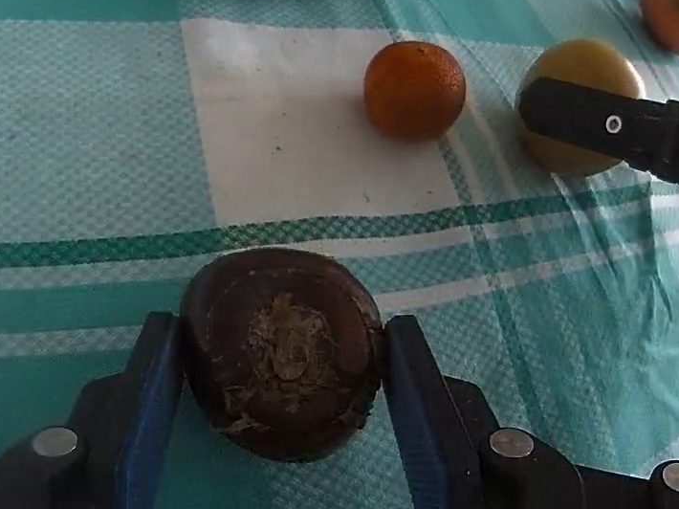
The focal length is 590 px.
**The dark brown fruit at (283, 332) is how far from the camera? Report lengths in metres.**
About 0.112 metres

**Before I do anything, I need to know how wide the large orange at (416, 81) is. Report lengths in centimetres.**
About 3.2 centimetres

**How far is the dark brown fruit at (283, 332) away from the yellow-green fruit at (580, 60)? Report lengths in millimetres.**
About 140 millimetres

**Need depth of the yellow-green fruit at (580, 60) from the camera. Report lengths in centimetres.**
About 17.9 centimetres

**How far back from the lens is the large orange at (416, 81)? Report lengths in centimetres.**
About 17.1 centimetres

